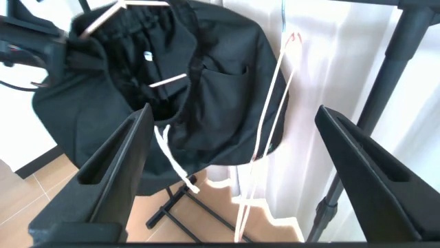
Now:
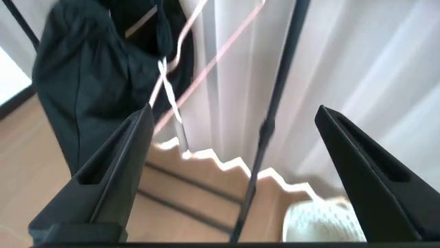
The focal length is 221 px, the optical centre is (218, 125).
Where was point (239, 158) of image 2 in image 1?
[294, 218]
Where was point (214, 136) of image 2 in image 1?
[269, 186]
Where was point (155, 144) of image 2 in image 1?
[207, 180]
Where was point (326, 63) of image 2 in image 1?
[418, 136]
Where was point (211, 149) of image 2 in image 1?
[264, 199]
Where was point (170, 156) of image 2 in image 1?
[220, 197]
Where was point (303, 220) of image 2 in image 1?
out of view
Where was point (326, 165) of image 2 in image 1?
out of view
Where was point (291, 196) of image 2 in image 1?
out of view
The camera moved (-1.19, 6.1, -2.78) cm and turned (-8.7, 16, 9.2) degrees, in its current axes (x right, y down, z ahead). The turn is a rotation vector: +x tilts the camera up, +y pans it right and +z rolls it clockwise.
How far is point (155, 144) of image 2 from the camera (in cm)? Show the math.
In image 1: (207, 180)
Lens distortion: small
With the camera's turn undone = (207, 180) rotated by (8.7, -16, -9.2) degrees = (151, 153)
Disparity in y = 153 − 144 = 9 px, too small to triangulate
Depth ≈ 148.2 cm
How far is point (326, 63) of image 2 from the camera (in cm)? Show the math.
In image 1: (418, 136)
Lens distortion: small
With the camera's turn undone = (418, 136) rotated by (8.7, -16, -9.2) degrees = (325, 81)
Disparity in y = 81 − 63 = 18 px
Pixels from centre = 81 − 125 = -44 px
Depth = (focal length × move down − pixels from centre × move ahead) / disparity = (221 × 6.1 − (-44) × (-2.78)) / 18 = (1348.1 − 122.32) / 18 = 1225.78 / 18 = 68.1 cm
